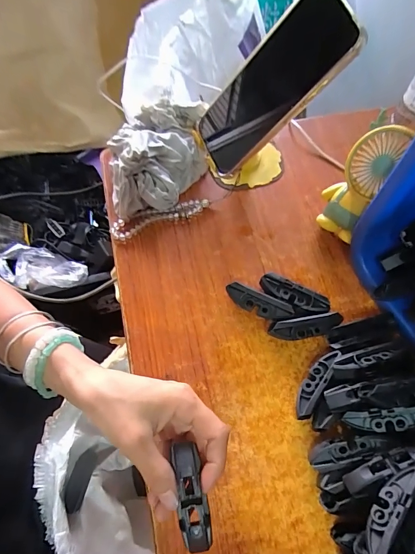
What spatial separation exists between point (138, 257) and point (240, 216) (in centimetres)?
12.8

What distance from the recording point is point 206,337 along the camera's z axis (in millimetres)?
348

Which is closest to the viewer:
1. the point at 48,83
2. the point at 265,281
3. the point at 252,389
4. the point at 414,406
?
the point at 414,406

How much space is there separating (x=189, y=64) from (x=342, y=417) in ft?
2.107

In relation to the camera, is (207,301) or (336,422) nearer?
(336,422)

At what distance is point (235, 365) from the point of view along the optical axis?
0.335m

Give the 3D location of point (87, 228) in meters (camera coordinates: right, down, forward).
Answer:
(-0.252, -0.093, 0.745)

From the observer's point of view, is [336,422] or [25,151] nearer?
[336,422]

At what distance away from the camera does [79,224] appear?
77.6 cm

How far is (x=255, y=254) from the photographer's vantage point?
0.398 m

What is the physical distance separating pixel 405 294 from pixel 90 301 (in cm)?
65.3

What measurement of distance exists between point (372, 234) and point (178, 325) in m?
0.210

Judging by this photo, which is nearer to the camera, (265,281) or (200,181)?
(265,281)

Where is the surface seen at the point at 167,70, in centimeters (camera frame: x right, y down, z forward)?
(-6.1, -30.1, 57.5)

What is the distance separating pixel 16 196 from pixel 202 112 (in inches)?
22.55

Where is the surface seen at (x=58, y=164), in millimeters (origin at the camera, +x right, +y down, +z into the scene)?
(-381, -276, 934)

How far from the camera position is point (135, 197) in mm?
396

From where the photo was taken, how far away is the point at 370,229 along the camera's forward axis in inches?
13.96

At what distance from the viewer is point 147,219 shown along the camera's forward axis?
405 mm

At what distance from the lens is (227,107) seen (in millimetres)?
431

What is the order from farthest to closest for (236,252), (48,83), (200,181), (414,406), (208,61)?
1. (48,83)
2. (208,61)
3. (200,181)
4. (236,252)
5. (414,406)

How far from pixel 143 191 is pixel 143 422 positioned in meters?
0.253

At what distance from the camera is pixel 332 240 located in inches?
16.15
